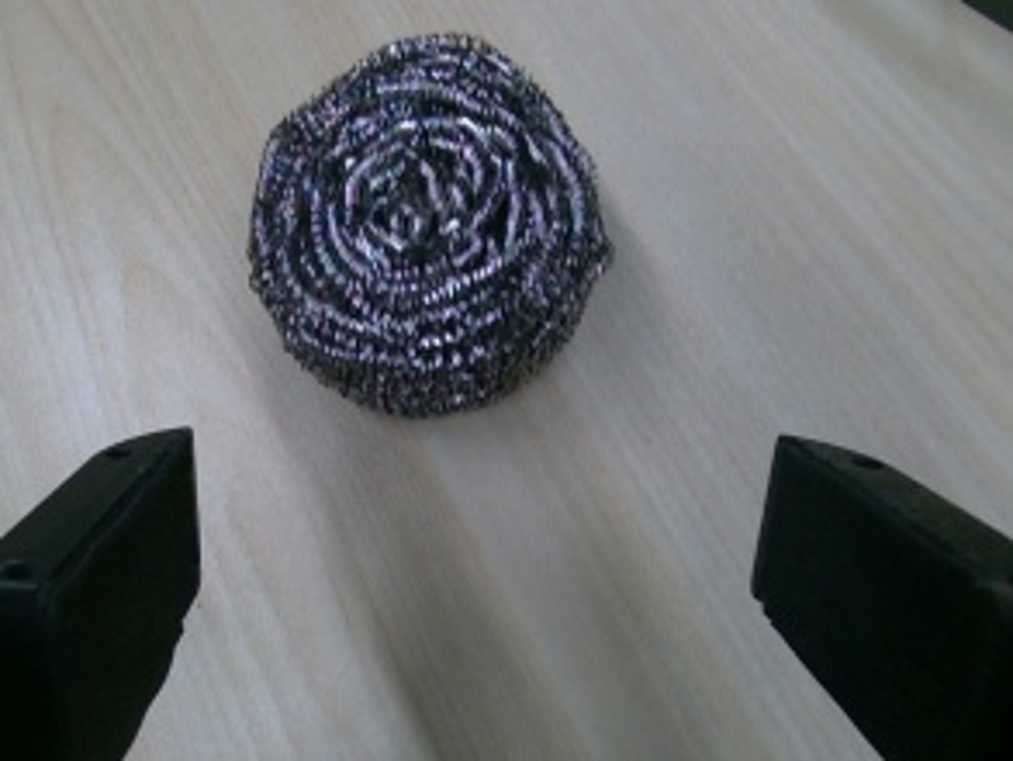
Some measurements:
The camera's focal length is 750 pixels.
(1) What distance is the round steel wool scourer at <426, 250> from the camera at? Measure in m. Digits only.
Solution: 0.111
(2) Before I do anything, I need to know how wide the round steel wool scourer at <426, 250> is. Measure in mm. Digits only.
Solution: 53
